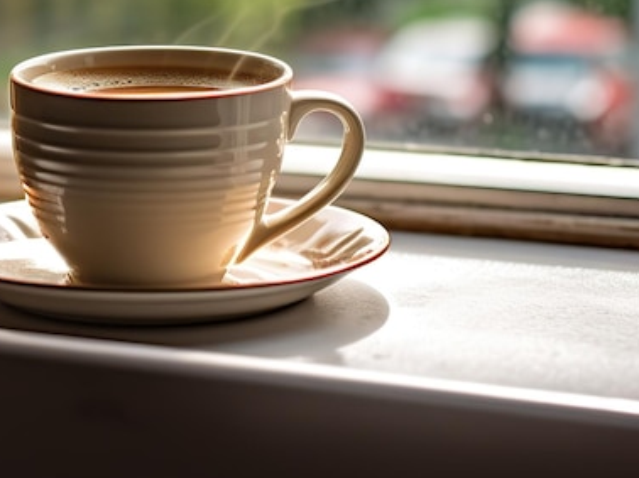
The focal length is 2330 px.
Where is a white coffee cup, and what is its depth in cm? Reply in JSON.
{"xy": [163, 157], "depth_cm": 74.1}
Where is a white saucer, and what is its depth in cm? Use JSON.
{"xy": [51, 291], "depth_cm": 75.4}
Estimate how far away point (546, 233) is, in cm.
89.3
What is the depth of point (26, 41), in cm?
107.8
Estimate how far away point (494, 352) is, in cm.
76.2
